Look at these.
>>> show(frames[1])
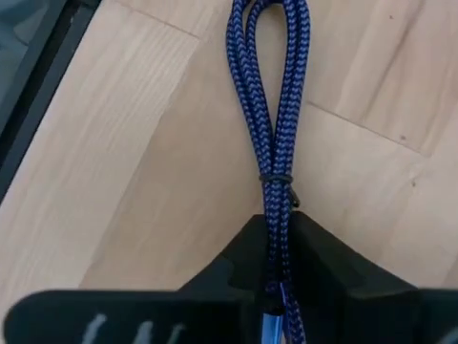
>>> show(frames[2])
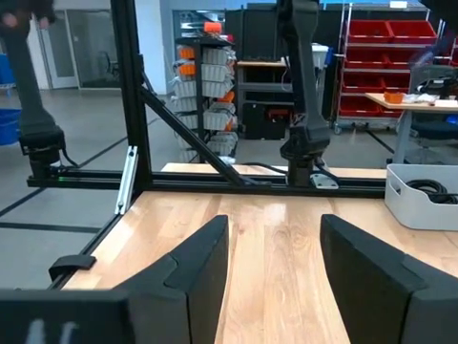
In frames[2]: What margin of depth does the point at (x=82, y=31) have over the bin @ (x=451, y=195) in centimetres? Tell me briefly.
The point at (x=82, y=31) is farther from the camera than the bin @ (x=451, y=195) by 452 cm.
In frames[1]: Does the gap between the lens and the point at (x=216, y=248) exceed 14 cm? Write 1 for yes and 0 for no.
0
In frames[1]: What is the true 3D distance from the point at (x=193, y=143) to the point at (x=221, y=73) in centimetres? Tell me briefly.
From the point at (x=193, y=143) to the point at (x=221, y=73) it is 2 cm.
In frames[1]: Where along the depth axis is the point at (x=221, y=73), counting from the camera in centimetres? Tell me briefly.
The camera is separated from the point at (x=221, y=73) by 10 cm.
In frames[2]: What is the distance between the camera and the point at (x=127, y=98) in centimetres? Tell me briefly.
The camera sees the point at (x=127, y=98) at a depth of 63 cm.
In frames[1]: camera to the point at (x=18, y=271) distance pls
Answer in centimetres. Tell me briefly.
From where the picture was taken, the point at (x=18, y=271) is about 11 cm away.
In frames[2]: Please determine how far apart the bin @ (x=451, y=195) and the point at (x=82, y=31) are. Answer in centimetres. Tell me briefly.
Measured point to point, the bin @ (x=451, y=195) and the point at (x=82, y=31) are 579 cm apart.
